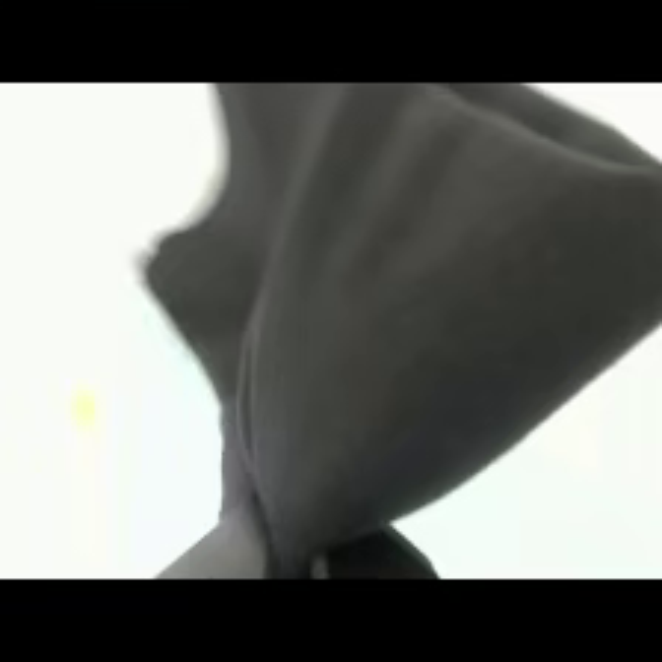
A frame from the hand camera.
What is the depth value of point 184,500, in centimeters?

~47.9cm

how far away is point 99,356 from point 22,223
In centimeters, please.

~13.8cm

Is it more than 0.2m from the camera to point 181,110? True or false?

true

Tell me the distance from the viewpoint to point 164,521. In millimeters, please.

~495mm

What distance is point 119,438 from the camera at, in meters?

~0.518m

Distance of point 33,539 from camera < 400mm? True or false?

false

